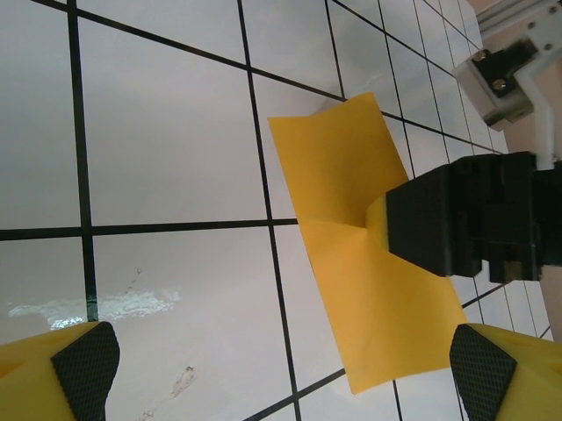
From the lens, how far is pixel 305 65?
26.2cm

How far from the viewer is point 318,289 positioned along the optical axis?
22.4cm

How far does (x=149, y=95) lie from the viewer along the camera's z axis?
0.171 metres

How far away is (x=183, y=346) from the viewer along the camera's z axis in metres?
0.158

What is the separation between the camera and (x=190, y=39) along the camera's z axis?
0.194 m

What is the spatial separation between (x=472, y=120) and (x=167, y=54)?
1.601ft

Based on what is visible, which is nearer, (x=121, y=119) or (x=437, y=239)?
(x=121, y=119)

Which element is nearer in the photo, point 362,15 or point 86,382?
point 86,382

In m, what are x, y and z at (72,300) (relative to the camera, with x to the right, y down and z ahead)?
(-0.079, 0.034, 0.132)

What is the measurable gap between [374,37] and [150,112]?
0.274 meters

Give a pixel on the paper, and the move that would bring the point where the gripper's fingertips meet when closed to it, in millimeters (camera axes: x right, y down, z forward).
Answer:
(342, 175), offset (45, -61, 162)

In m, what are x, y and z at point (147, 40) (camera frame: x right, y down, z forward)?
(-0.067, -0.088, 0.176)

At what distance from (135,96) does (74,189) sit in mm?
55

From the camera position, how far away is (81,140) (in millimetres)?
146

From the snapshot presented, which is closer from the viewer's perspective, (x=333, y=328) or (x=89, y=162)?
(x=89, y=162)

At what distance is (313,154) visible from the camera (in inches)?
9.61

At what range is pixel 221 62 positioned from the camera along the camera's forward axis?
207 mm

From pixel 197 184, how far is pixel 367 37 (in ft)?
0.855
